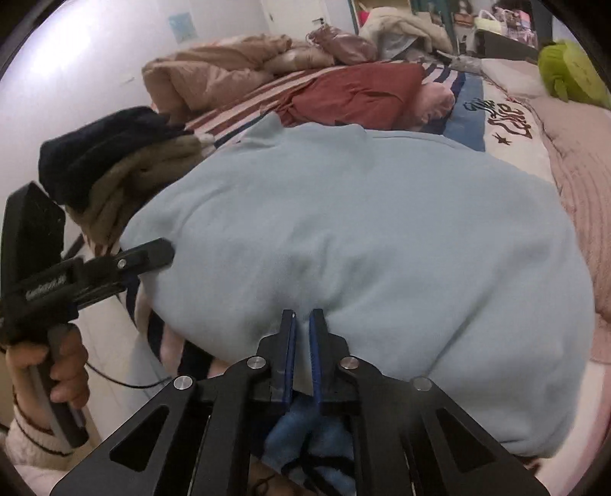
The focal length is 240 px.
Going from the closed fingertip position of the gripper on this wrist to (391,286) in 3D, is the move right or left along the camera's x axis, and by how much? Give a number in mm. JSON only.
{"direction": "right", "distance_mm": 46}

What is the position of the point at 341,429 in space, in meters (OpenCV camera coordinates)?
(0.021, 0.086, 0.095)

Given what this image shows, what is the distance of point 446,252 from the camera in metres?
0.119

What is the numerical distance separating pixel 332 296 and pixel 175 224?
0.402ft

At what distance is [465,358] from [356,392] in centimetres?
6.3

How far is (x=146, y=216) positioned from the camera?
0.163 metres

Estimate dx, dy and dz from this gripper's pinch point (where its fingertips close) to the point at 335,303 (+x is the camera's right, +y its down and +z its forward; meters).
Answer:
(0.017, -0.014, -0.011)

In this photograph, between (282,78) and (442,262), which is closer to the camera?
(442,262)

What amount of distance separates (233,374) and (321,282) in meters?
0.067

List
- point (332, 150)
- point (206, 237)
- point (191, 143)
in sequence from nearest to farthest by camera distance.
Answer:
point (206, 237) → point (332, 150) → point (191, 143)

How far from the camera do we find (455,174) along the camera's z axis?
16.1cm

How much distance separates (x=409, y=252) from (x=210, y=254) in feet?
0.384

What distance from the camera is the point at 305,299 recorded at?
4.71 inches

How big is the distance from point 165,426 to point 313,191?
0.534 ft

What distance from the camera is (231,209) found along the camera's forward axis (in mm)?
157

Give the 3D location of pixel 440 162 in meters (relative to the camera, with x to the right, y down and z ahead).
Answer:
(0.127, -0.088, 0.174)

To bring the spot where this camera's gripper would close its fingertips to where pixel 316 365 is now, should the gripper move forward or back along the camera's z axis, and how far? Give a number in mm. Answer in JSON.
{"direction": "back", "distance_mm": 48}

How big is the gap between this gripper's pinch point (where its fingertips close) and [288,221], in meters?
0.063

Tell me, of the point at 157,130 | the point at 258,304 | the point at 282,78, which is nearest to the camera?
the point at 258,304

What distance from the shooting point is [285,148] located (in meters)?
0.217

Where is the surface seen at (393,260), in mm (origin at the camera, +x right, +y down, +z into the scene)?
(51, 0, 122)

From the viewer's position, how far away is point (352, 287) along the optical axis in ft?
0.392

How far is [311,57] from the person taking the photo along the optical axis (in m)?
0.731

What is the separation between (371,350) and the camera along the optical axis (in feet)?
0.332

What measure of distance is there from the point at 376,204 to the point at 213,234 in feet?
0.363

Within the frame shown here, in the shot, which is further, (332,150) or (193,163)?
(193,163)
